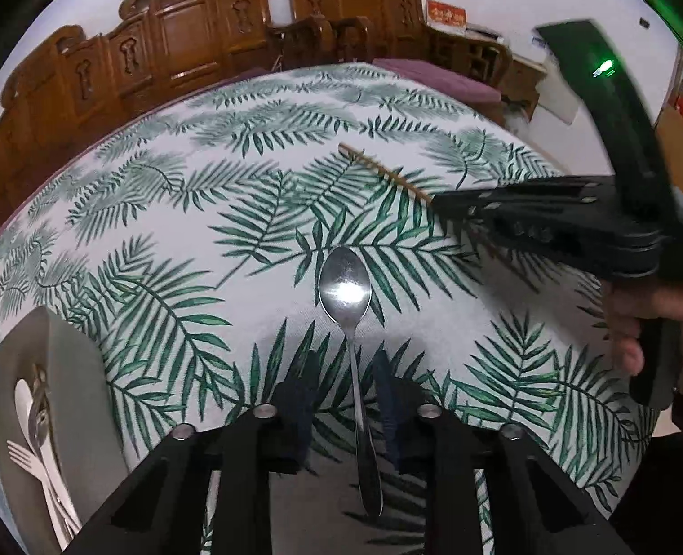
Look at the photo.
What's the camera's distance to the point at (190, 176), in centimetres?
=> Approximately 24cm.
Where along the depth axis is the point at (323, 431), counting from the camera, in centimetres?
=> Approximately 12cm.
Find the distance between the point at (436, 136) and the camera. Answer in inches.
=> Approximately 11in.
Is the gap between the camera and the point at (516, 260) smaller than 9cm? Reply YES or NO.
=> NO.
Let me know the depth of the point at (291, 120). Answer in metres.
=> Approximately 0.30m.
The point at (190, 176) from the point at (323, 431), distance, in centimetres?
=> Approximately 26cm.
